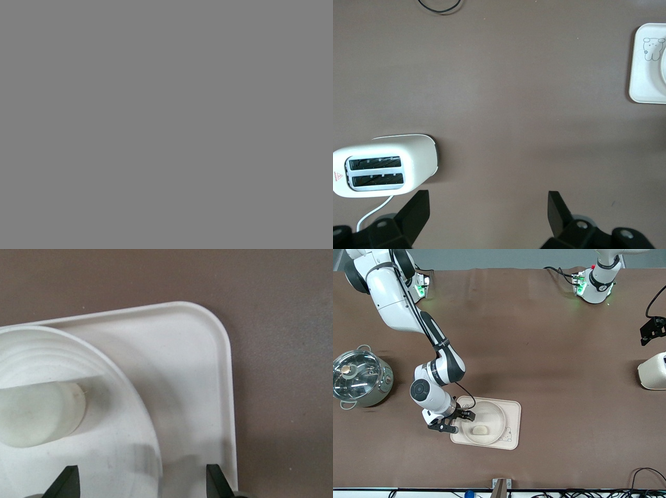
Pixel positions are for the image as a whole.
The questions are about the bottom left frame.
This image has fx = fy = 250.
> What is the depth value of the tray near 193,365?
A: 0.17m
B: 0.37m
A
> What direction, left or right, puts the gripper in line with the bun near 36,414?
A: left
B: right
A
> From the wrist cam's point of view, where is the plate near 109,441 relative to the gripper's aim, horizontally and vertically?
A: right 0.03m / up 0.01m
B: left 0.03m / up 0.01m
B
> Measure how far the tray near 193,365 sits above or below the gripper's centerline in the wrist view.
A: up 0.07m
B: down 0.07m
A
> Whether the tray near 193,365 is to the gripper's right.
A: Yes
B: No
A
